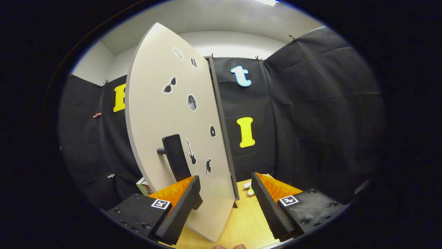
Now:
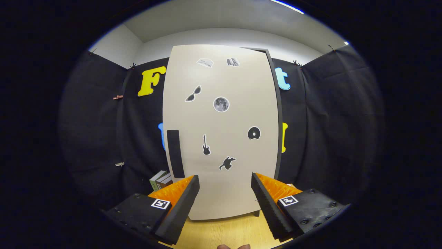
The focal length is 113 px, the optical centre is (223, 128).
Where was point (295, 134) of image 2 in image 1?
[262, 126]
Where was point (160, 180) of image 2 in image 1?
[144, 183]
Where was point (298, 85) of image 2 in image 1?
[260, 79]
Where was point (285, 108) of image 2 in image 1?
[247, 103]
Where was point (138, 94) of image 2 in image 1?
[114, 110]
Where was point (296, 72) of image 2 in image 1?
[258, 67]
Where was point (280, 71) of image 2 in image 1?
[240, 68]
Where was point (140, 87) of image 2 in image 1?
[115, 103]
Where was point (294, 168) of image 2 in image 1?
[270, 159]
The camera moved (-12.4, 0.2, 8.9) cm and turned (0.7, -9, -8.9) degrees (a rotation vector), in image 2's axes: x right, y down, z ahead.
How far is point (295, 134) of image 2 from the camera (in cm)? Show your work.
Match in image 1: (262, 126)
Lens distortion: too large to triangulate
Estimated depth ~ 89.0 cm
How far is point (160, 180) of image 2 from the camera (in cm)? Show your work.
Match in image 1: (144, 183)
Lens distortion: too large to triangulate
Estimated depth ~ 46.1 cm
